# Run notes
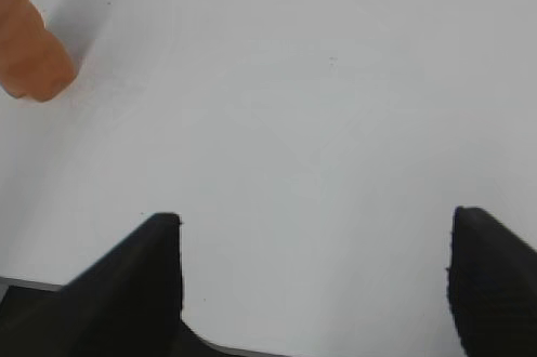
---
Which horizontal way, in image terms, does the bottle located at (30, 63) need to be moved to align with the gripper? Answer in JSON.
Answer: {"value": "right"}
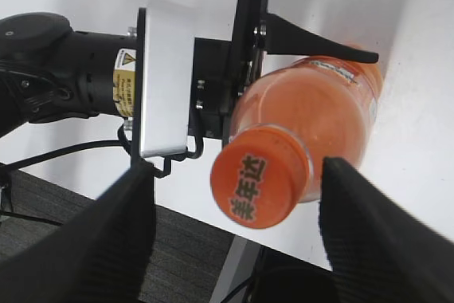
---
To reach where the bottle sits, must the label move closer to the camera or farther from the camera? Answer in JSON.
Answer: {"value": "closer"}
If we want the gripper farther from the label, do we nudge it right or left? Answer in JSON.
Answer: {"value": "right"}
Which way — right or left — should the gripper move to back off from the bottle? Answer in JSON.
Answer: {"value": "left"}
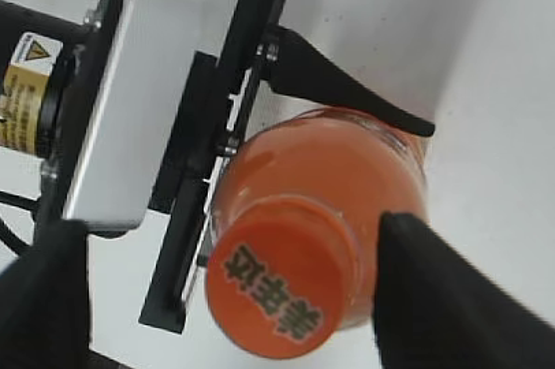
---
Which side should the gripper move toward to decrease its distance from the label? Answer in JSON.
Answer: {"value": "left"}
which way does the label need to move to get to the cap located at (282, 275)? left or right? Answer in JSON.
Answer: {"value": "right"}
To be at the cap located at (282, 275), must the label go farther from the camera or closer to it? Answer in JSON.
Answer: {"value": "closer"}
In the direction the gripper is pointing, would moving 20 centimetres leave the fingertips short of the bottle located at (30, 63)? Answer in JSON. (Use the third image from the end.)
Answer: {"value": true}
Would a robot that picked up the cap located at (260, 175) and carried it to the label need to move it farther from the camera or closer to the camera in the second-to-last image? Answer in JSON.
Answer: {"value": "farther"}
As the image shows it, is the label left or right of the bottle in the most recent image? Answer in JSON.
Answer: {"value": "left"}
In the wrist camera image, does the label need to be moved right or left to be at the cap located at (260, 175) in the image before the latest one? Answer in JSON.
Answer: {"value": "right"}
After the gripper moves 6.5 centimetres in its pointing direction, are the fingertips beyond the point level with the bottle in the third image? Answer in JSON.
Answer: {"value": true}
